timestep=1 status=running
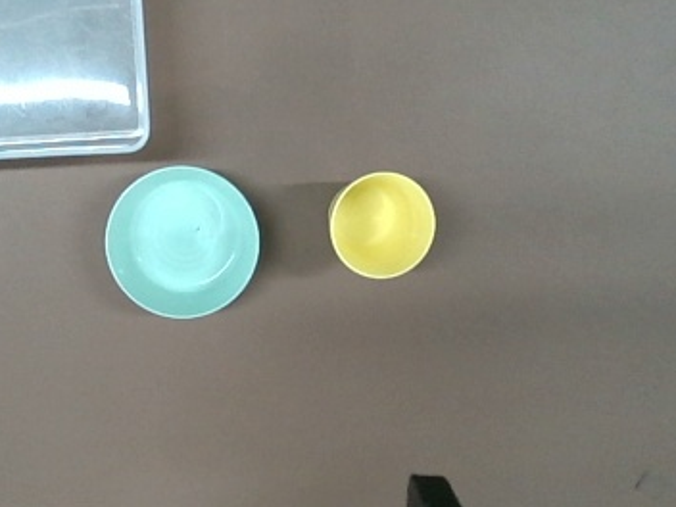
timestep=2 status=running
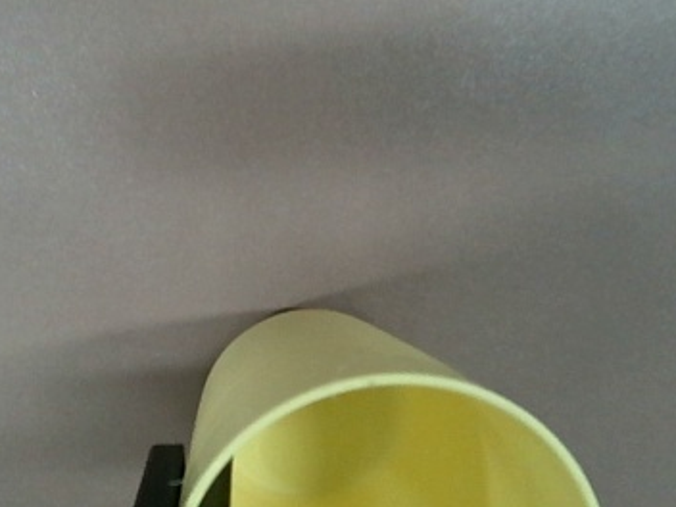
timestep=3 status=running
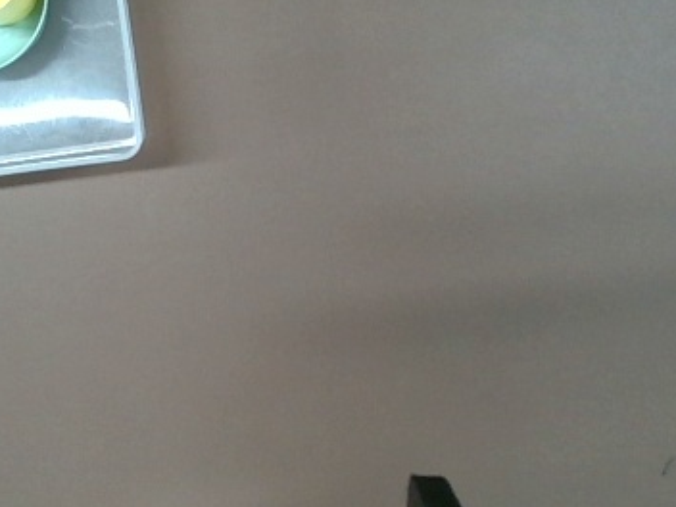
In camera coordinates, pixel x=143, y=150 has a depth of 23 inches.
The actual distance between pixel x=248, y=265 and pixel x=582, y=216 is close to 11 inches.
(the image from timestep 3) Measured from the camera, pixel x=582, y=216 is 25 inches away.
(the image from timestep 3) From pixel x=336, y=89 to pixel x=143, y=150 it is 6 inches.
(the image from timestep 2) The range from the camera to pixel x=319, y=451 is 8 inches.
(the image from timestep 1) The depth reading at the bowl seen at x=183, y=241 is 24 inches.
